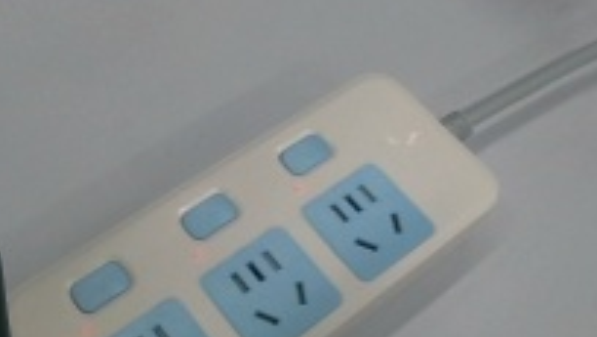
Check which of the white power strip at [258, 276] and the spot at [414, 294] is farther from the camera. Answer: the spot at [414, 294]
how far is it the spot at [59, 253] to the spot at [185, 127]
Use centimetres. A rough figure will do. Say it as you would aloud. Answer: seven centimetres
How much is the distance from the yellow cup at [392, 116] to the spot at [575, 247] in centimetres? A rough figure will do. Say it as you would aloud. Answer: no yellow cup in this image
